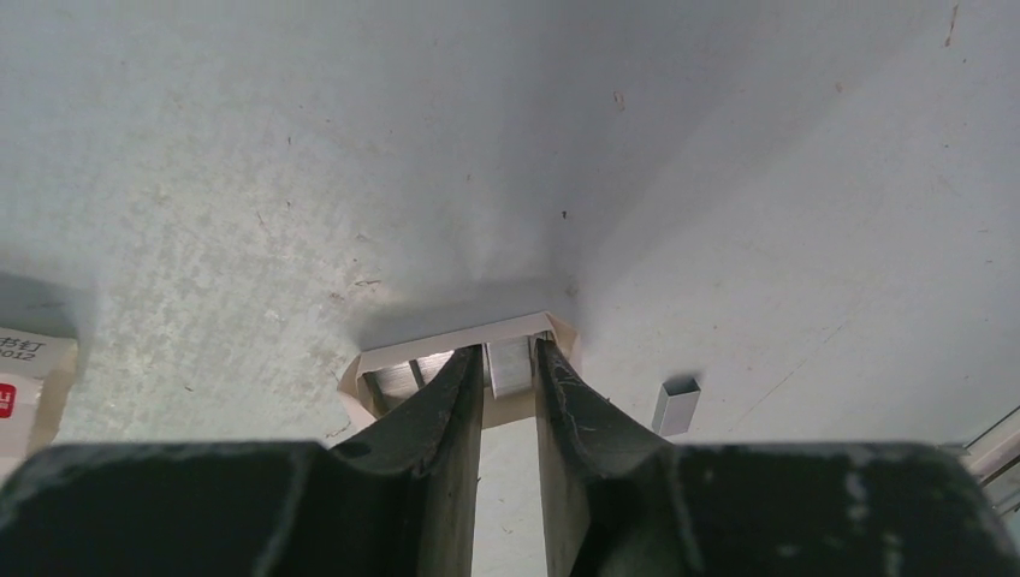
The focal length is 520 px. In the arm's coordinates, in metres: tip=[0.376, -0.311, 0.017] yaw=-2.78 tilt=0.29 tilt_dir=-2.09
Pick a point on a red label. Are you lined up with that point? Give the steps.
Red label: at (9, 391)
Where the gripper would land: (507, 351)
Offset right in the picture ≈ -0.108 m
Offset up in the picture ≈ 0.025 m, ignoring height (the point only appears below the landing spot because of the viewpoint)
Picture right, in the arm's axes = (cos(yaw), sin(yaw)) = (cos(-2.78), sin(-2.78)) = (-0.935, -0.354)
Picture up, in the arm's axes = (-sin(yaw), cos(yaw)) = (0.354, -0.935)
Move = offset right * picture right + offset up * picture up = -0.108 * (-0.935, -0.354) + 0.025 * (0.354, -0.935) = (0.110, 0.015) m
New position = tip + move = (0.376, -0.311) + (0.110, 0.015) = (0.486, -0.296) m
Distance to move = sqrt(0.110^2 + 0.015^2) = 0.111 m
Lined up (within 0.02 m)? 0.111 >= 0.02, so no
